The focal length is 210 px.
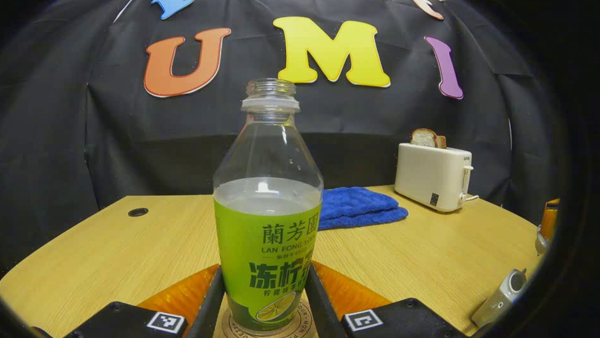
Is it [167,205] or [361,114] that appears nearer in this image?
[167,205]

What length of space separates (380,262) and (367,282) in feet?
0.160

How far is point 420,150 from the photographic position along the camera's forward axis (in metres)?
0.434

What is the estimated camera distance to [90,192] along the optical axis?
0.396 metres

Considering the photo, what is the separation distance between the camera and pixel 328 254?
0.252 metres

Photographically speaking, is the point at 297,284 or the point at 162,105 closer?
the point at 297,284

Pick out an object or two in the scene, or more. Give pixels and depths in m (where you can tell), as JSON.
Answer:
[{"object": "round coaster", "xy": [267, 336], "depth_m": 0.107}, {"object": "open-necked water bottle", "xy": [267, 231]}]

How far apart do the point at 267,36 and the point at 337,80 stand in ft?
0.831

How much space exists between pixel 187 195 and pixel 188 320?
49.5cm

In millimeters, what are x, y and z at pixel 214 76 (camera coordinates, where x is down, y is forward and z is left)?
(-294, 466, 218)

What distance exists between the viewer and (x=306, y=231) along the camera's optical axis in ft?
0.309

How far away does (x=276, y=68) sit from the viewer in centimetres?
48.9

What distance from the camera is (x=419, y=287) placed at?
0.166 m

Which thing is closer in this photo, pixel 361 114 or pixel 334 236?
pixel 334 236

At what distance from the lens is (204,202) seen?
17.25 inches

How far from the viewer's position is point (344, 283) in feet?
0.340

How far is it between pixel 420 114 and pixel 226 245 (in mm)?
707

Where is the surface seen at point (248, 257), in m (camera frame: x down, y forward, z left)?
(0.048, 0.087, 0.024)
